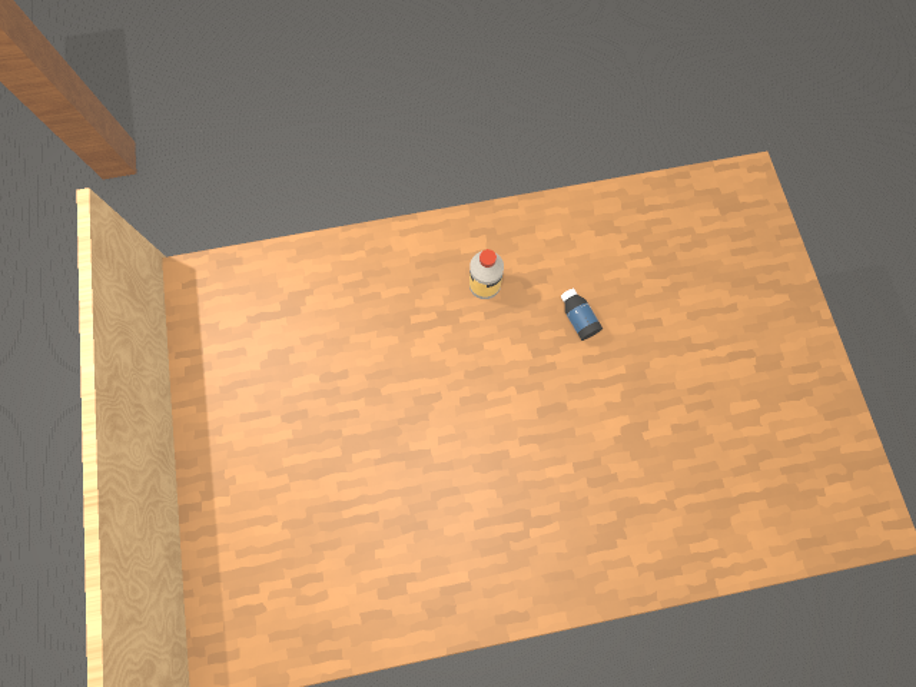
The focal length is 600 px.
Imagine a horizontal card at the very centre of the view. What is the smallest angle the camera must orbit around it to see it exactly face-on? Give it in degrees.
Approximately 16°
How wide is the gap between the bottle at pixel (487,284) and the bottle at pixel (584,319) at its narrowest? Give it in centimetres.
Approximately 12 centimeters
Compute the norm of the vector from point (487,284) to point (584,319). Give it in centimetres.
Approximately 20 centimeters
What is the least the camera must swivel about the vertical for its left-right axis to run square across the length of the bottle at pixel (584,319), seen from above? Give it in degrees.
Approximately 27°
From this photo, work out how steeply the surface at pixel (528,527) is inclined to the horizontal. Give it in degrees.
Approximately 0°
